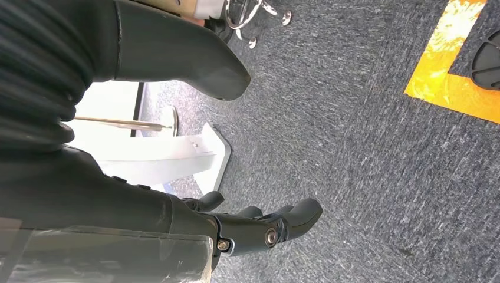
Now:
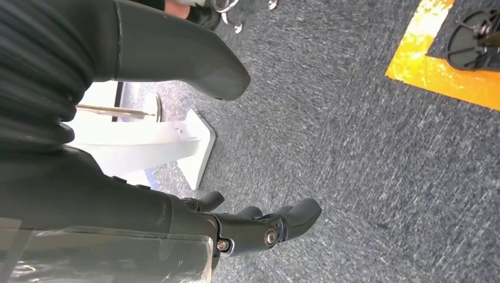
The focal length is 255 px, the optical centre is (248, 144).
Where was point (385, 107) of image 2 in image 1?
[405, 126]
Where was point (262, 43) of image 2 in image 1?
[276, 58]
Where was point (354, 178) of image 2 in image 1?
[373, 199]
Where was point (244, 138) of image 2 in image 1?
[260, 153]
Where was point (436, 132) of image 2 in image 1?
[462, 155]
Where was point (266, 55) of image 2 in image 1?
[281, 71]
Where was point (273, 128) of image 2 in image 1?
[289, 144]
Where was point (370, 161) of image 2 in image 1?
[390, 182]
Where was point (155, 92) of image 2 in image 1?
[172, 105]
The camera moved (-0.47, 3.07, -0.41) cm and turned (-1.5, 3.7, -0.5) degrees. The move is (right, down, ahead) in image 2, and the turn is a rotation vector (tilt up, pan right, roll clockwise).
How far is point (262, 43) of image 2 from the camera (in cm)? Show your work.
Same point in image 1: (276, 58)
Lens distortion: small
With the camera's turn undone = (276, 58) rotated by (1.5, -3.7, 0.5) degrees = (260, 51)
Parallax in y = 51 - 43 = 8 px, too small to triangulate
Depth: about 85.3 cm
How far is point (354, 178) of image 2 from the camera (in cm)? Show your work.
Same point in image 1: (373, 199)
Lens distortion: small
With the camera's turn undone = (373, 199) rotated by (1.5, -3.7, 0.5) degrees = (352, 192)
Parallax in y = 192 - 178 = 14 px
Pixels from centre = 192 - 144 = 48 px
Depth = (focal length * move down - pixels from centre * move ahead) / parallax = (255 * 3.07 - 48 * (-0.41)) / 14 = (782.85 - (-19.68)) / 14 = 802.53 / 14 = 57.3 cm
